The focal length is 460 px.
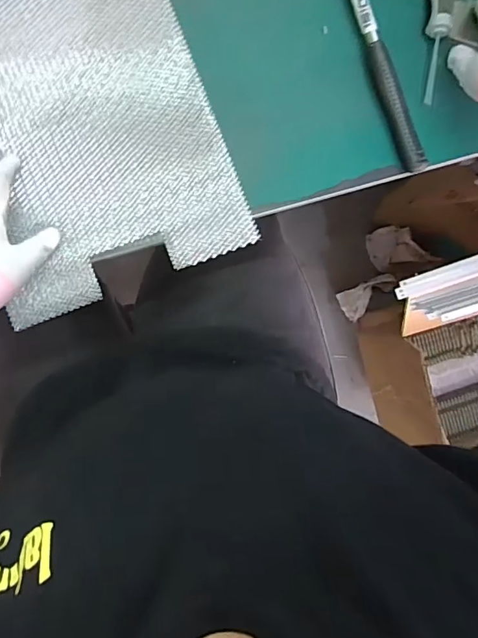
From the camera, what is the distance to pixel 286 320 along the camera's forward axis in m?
0.612

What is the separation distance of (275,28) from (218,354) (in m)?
0.369

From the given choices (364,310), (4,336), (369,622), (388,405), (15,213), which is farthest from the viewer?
(364,310)

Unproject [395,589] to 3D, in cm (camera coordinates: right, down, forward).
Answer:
(6.8, 12.2, 23.6)

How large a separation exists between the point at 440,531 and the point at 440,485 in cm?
2.8

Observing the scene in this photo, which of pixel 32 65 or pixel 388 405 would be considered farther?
pixel 388 405

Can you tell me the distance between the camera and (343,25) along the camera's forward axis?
0.467 m

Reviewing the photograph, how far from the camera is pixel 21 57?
0.400 meters

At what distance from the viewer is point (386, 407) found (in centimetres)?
104.2

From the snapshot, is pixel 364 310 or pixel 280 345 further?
pixel 364 310

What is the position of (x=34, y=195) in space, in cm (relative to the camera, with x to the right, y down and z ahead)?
(-19.4, -11.8, 40.4)

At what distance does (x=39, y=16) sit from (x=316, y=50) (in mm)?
280

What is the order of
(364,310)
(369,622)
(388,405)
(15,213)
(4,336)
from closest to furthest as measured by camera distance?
(369,622) → (15,213) → (4,336) → (388,405) → (364,310)

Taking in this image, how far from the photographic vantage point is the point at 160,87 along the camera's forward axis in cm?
43.1

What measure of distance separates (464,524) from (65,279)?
0.345m

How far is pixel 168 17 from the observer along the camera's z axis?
0.429 m

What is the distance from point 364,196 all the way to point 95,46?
36.79 inches

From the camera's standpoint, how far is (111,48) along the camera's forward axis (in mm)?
419

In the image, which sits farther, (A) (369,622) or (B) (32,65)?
(B) (32,65)

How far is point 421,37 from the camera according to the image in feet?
1.605

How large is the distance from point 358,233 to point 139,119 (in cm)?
93.5

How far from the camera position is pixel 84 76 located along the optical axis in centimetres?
41.4

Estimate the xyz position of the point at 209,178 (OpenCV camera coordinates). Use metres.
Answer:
(-0.031, -0.140, 0.445)
